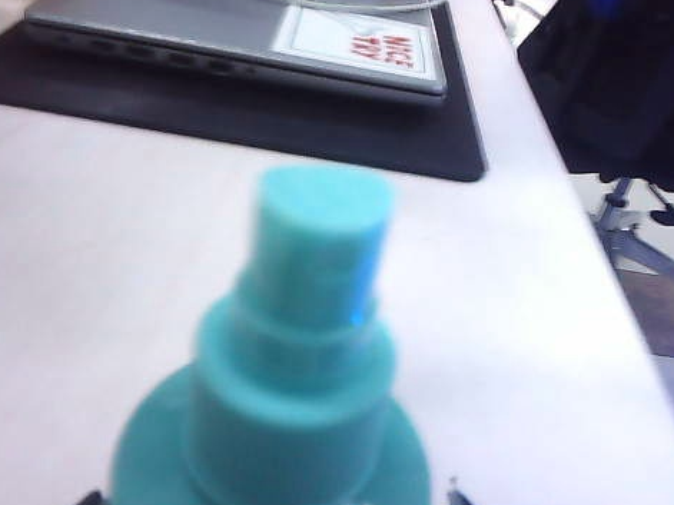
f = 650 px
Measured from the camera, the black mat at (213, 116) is 31.6cm away.
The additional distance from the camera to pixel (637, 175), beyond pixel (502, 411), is 83.6cm.
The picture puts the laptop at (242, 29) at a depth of 35.7cm.
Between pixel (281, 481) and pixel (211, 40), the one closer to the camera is pixel (281, 481).
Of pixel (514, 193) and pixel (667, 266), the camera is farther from pixel (667, 266).
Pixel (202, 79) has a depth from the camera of 34.7cm.
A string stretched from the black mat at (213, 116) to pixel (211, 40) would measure 4.9cm.
